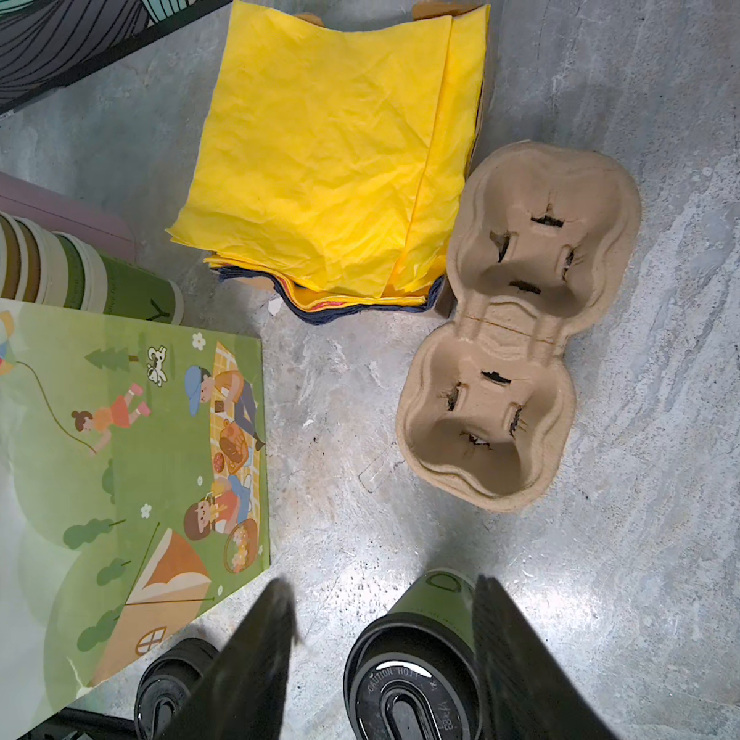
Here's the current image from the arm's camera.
What's the spacing between the jaw tips and the pulp carrier at pixel (508, 332)?
about 20.0 cm
